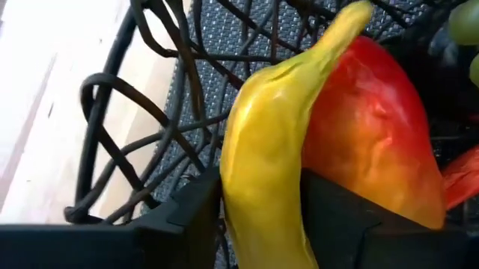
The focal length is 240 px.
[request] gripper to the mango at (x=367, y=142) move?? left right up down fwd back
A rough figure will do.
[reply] 4 centimeters right, 2 centimeters up and 1 centimeter back in the gripper frame.
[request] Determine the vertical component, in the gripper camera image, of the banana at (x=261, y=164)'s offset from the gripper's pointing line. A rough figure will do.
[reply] Nudge it 2 centimeters up.
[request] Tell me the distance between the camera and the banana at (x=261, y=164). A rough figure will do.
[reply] 8 centimeters, roughly.
